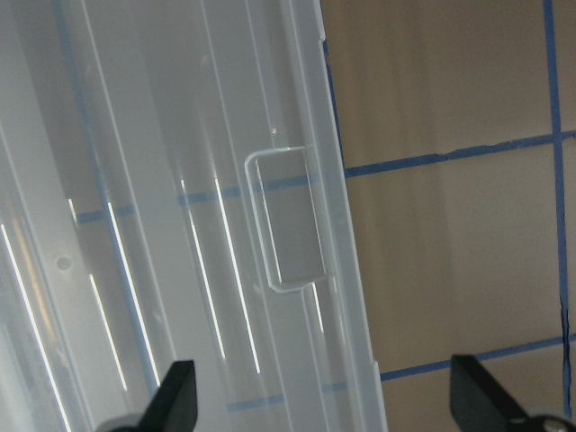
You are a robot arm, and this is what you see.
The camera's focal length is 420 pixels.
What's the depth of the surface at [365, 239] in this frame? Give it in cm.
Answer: approx. 44.7 centimetres
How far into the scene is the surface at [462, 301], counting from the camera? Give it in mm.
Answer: approx. 470 millimetres
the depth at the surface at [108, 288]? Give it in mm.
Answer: approx. 430 millimetres
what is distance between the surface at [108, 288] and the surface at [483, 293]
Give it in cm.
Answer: approx. 40.7 centimetres
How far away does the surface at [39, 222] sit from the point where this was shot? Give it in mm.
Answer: approx. 409 millimetres
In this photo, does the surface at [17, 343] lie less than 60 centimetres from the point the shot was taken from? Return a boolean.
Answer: true
